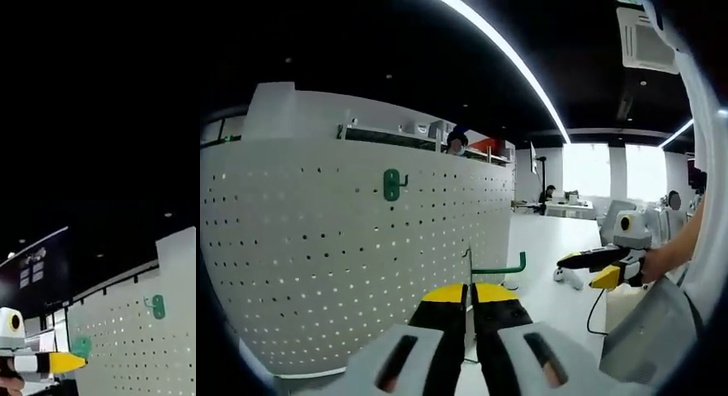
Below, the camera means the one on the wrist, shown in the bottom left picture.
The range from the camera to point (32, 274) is 91.0cm.
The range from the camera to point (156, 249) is 343.7cm.
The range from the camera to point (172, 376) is 32.6cm.
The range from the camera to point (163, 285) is 35.7cm.
